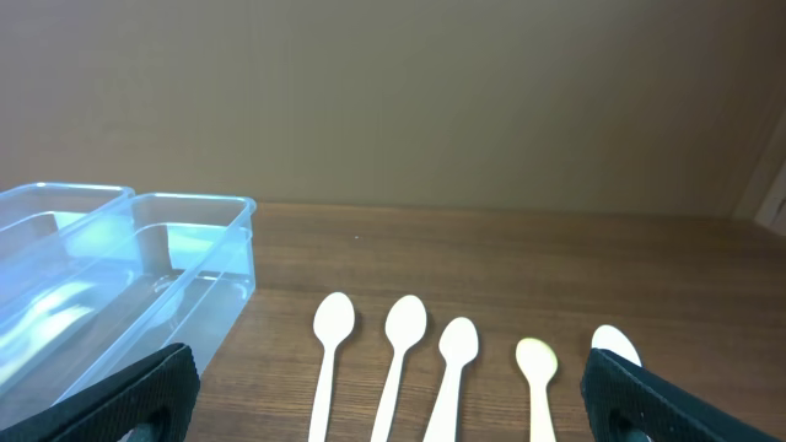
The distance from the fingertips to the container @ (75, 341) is 38.8 cm.
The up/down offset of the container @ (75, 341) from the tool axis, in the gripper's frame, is 17.5 cm down.
